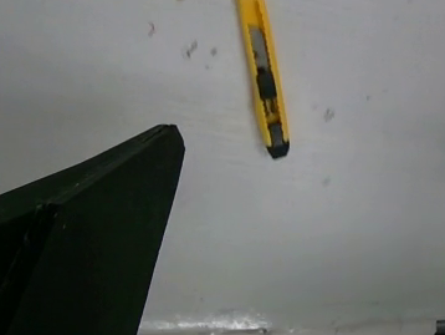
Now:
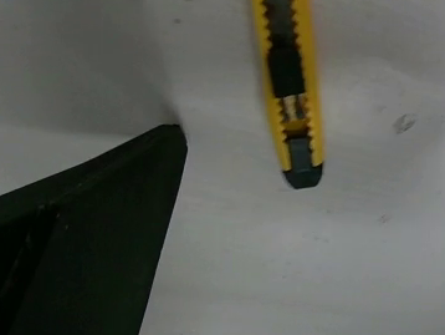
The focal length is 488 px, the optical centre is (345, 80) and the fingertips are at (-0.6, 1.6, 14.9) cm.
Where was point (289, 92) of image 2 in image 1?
[268, 96]
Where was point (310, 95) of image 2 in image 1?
[279, 99]
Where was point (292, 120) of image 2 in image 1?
[270, 114]
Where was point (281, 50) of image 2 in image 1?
[263, 74]
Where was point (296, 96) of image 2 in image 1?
[271, 100]
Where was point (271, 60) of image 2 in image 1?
[258, 80]
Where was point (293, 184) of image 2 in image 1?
[273, 156]
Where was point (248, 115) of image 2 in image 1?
[244, 117]
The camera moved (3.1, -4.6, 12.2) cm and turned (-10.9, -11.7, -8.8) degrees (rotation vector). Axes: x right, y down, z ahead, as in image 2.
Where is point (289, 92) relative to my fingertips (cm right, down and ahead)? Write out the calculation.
Match in image 1: (268, 96)
Lens distortion: small
Without the rotation = (268, 96) rotated by (10.9, 11.7, 8.8) degrees = (374, -1)
Parallax in y = -1 − 92 = -93 px
Pixels from centre = -1 − 80 = -81 px
Depth = (focal length × move down − pixels from centre × move ahead) ÷ parallax = (488 × (-4.6) − (-81) × 12.2) ÷ (-93) = (-2244.8 − (-988.2)) ÷ (-93) = -1256.6 ÷ (-93) = 13.5 cm
Right of the camera = (x − centre x) × depth ÷ focal length = (289 − 345) × 13.5 ÷ 488 = -1.5 cm
Down from the camera = (y − centre y) × depth ÷ focal length = (92 − 80) × 13.5 ÷ 488 = 0.3 cm
Offset = (right, down, depth) − fingertips = (-1.5, 0.3, 13.5) − (-0.6, 1.6, 14.9) = (-0.9, -1.3, -1.4) cm
Between the fingers? no
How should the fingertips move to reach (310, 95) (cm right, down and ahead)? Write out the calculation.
Match in image 1: (279, 99)
Lens distortion: small
Without the rotation = (279, 99) rotated by (10.9, 11.7, 8.8) degrees = (384, 3)
Parallax in y = 3 − 95 = -92 px
Pixels from centre = 3 − 80 = -77 px
Depth = (focal length × move down − pixels from centre × move ahead) ÷ parallax = (488 × (-4.6) − (-77) × 12.2) ÷ (-92) = (-2244.8 − (-939.4)) ÷ (-92) = -1305.4 ÷ (-92) = 14.2 cm
Right of the camera = (x − centre x) × depth ÷ focal length = (310 − 345) × 14.2 ÷ 488 = -1.0 cm
Down from the camera = (y − centre y) × depth ÷ focal length = (95 − 80) × 14.2 ÷ 488 = 0.4 cm
Offset = (right, down, depth) − fingertips = (-1.0, 0.4, 14.2) − (-0.6, 1.6, 14.9) = (-0.4, -1.2, -0.7) cm
Between the fingers? maybe
